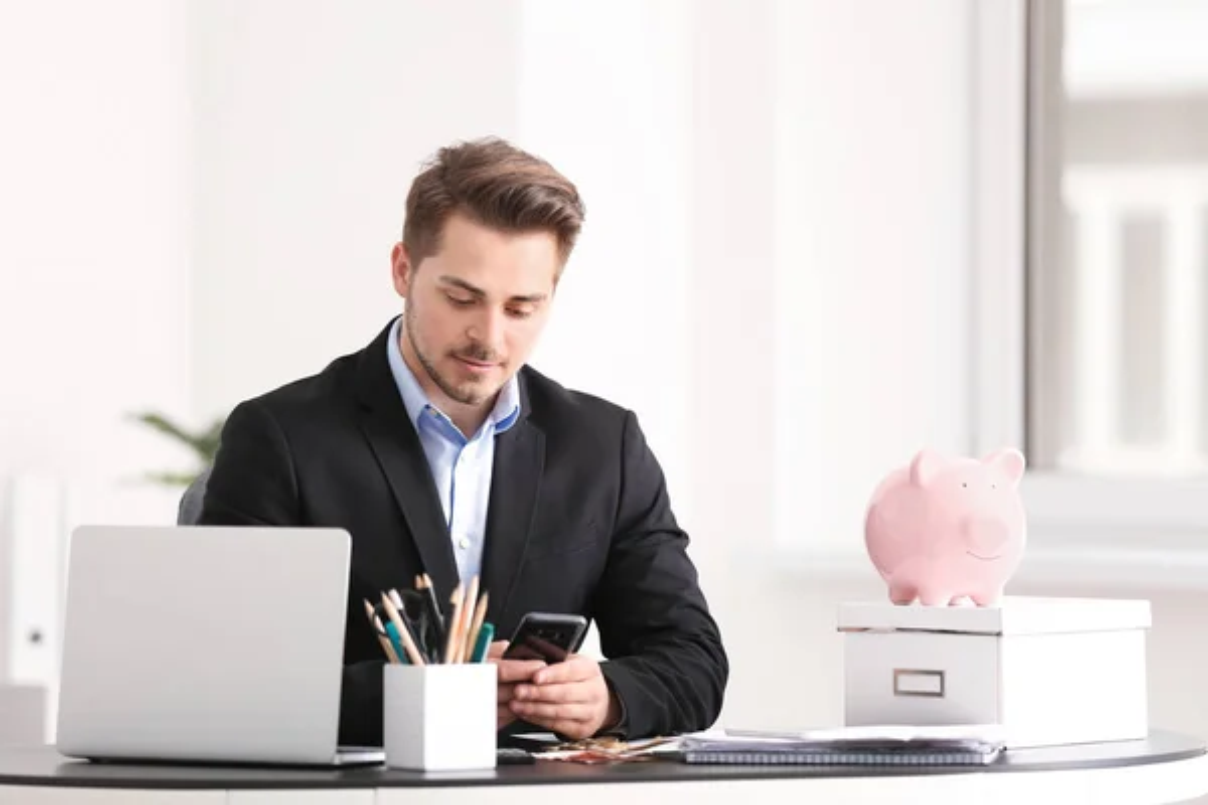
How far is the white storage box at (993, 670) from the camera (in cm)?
428.7
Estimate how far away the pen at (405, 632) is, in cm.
395.9
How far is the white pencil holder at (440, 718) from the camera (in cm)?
393.5
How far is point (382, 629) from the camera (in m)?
3.983
